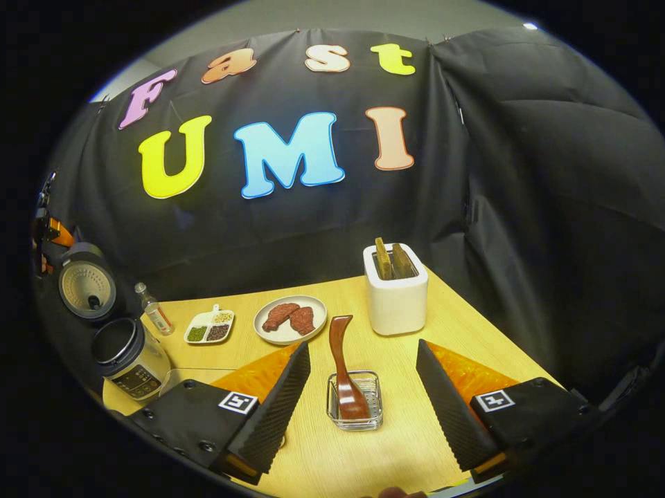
point (x=343, y=203) distance from viewpoint: 76.1 centimeters
point (x=318, y=283) distance from viewpoint: 73.3 centimeters
point (x=443, y=211) distance from viewpoint: 82.2 centimeters
point (x=416, y=137) distance from viewpoint: 74.1 centimeters
point (x=278, y=207) distance from viewpoint: 72.6 centimeters
